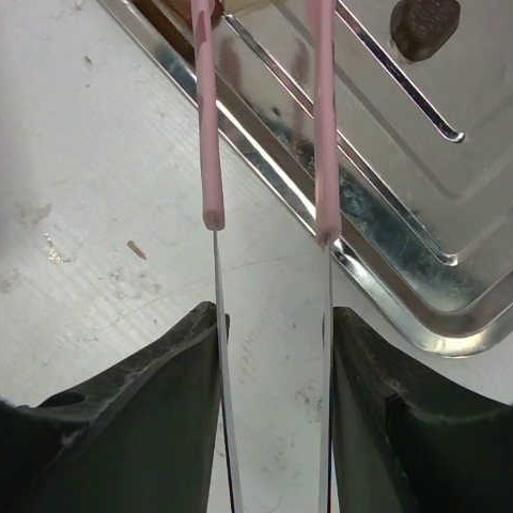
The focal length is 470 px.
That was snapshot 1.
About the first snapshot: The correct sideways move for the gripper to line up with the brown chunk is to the right.
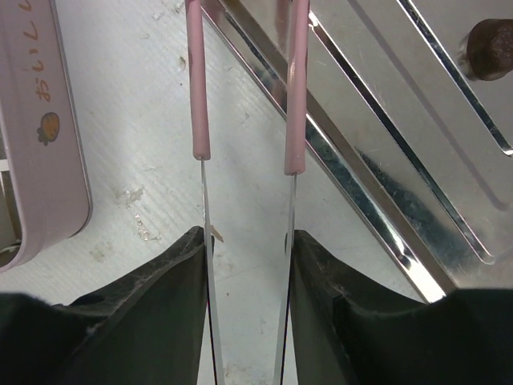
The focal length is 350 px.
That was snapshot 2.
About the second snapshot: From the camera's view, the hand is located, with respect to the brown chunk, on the left.
